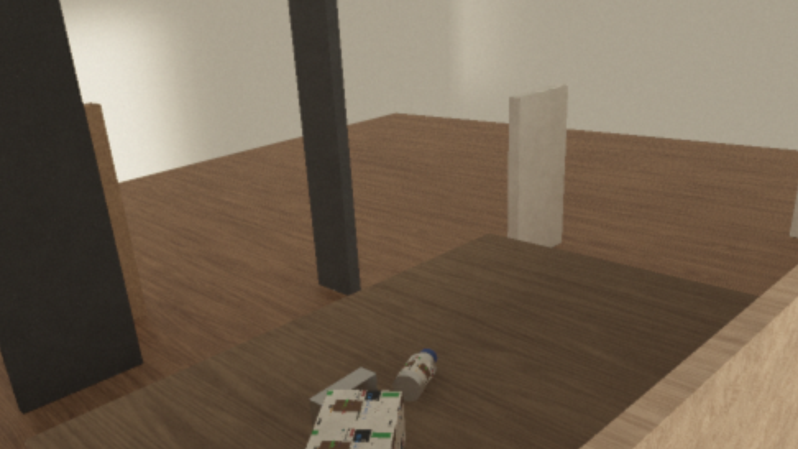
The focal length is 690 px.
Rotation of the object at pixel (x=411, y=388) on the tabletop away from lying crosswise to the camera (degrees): 69°
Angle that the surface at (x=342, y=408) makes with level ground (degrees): 0°
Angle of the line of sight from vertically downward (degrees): 72°
